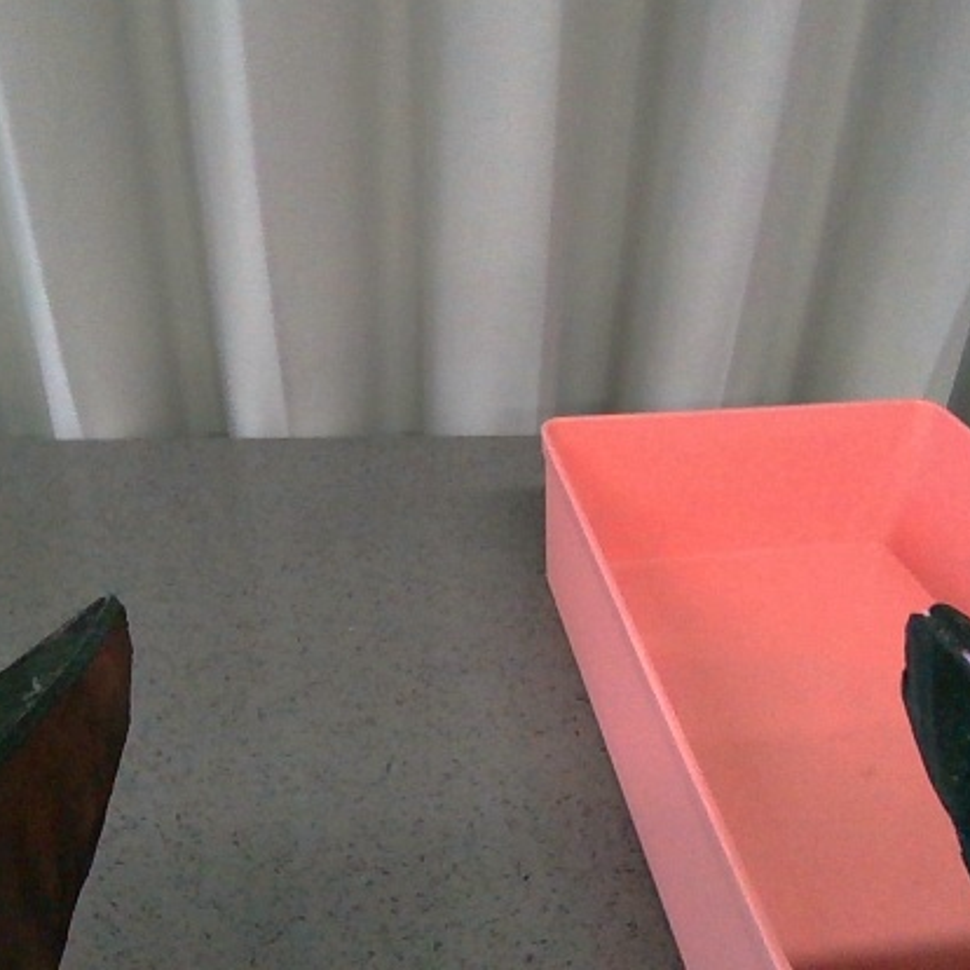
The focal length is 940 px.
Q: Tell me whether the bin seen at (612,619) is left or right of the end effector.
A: Right, as far as I can tell.
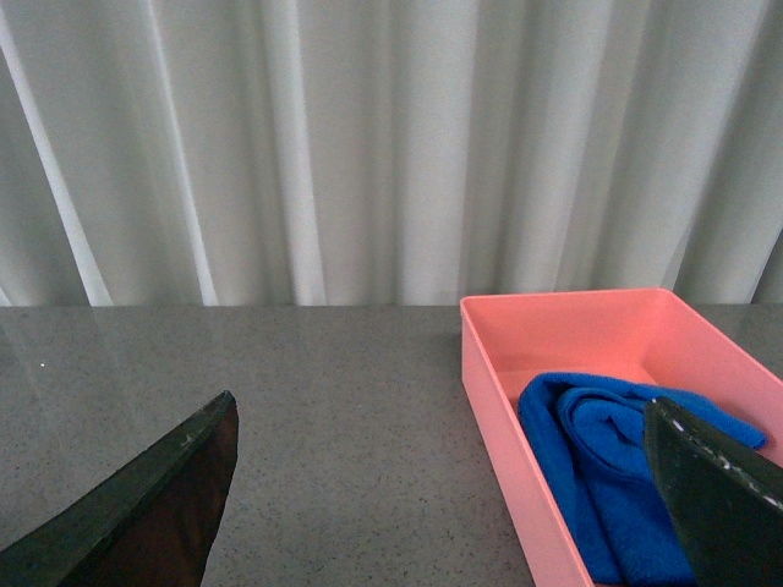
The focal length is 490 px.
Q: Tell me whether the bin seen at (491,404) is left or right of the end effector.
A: Right, as far as I can tell.
